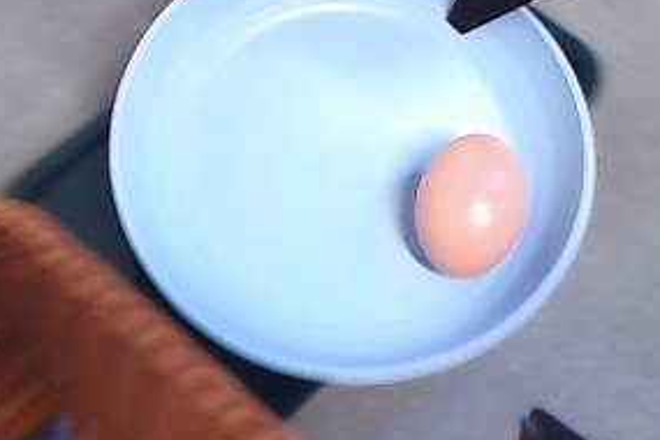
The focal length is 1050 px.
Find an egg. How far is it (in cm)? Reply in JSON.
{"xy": [475, 188], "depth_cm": 45.1}
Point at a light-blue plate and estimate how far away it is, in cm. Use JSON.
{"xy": [290, 96], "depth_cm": 50.7}
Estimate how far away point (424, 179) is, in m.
0.463
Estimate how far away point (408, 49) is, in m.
0.519
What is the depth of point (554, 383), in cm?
45.7
